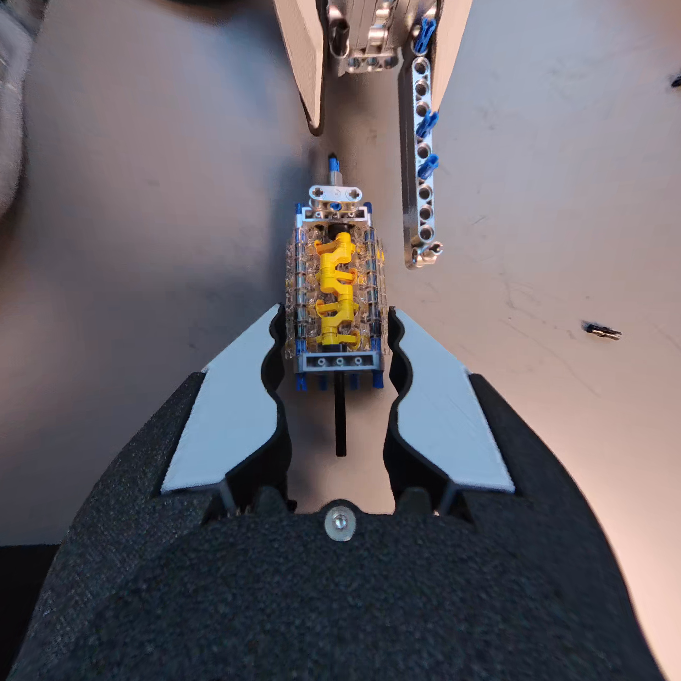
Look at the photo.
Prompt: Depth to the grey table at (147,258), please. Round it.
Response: 7 inches

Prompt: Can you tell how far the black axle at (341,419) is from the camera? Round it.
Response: 6 inches

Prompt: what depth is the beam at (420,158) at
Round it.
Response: 5 inches

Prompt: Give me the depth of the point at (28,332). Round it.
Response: 6 inches

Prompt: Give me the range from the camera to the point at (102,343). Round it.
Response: 6 inches

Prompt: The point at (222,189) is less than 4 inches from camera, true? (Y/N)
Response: N

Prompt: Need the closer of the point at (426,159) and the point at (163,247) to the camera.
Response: the point at (426,159)

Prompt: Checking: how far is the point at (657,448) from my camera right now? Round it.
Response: 6 inches

